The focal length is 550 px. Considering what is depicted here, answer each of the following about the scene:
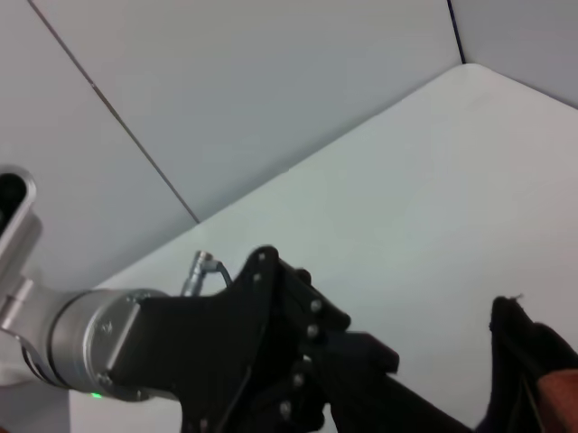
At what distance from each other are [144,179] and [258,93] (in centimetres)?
16.9

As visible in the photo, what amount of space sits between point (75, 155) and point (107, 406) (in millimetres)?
268

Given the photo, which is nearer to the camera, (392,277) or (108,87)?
(392,277)

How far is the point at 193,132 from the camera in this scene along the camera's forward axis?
64.0cm

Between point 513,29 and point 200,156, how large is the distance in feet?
1.223

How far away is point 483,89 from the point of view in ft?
2.091

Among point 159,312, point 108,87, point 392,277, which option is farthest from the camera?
point 108,87

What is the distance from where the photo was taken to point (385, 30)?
2.151 ft

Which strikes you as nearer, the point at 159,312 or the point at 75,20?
the point at 159,312

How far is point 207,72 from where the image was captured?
60.9 centimetres

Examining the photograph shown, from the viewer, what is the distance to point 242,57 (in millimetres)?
613

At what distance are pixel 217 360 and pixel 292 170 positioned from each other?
0.498m

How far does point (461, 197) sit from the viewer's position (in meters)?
0.529

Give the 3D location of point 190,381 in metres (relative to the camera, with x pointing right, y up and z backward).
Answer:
(-0.039, -0.060, -0.202)

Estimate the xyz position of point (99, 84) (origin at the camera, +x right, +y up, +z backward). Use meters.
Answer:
(-0.204, 0.139, -0.575)

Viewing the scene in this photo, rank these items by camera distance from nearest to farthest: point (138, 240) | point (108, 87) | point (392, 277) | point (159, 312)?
1. point (159, 312)
2. point (392, 277)
3. point (108, 87)
4. point (138, 240)

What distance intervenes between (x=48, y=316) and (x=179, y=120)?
1.274 ft

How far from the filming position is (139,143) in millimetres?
625

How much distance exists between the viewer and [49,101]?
0.567 meters

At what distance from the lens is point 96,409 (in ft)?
1.745

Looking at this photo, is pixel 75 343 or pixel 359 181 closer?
pixel 75 343

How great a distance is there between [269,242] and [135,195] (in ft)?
0.592

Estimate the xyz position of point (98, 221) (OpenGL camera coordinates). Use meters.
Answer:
(-0.235, -0.005, -0.658)
